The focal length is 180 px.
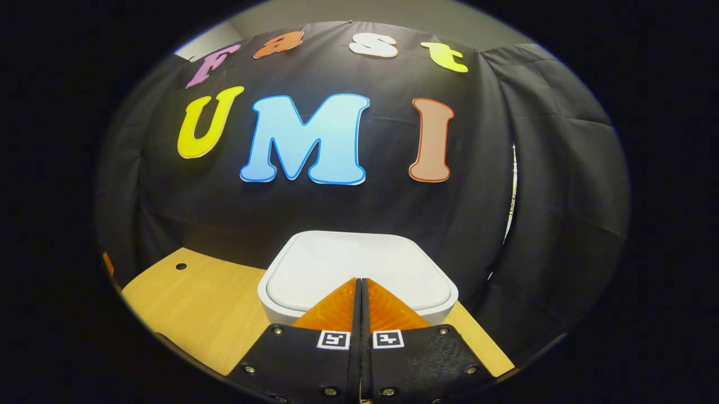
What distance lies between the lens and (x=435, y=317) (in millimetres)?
123

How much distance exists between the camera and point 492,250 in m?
0.56

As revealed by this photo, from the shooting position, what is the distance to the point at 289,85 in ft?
1.28

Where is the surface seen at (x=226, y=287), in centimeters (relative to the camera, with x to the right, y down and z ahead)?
(-41.3, 27.6, 37.3)

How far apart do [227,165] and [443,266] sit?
0.86m

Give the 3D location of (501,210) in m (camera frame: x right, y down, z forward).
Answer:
(0.532, 0.015, 0.526)

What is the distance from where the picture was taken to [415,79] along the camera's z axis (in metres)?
0.44

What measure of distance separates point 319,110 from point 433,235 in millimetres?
584

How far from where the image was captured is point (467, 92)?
463mm

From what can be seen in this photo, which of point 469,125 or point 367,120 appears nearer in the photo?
point 367,120

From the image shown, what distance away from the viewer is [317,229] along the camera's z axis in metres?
0.49

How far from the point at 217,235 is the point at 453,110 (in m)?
0.97

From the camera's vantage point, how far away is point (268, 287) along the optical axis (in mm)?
133

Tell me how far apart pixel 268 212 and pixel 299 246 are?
28.8 centimetres

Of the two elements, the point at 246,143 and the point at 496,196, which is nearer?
the point at 246,143

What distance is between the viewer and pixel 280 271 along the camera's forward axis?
165 mm

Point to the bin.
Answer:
[352,262]

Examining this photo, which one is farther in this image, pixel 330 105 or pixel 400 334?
pixel 330 105
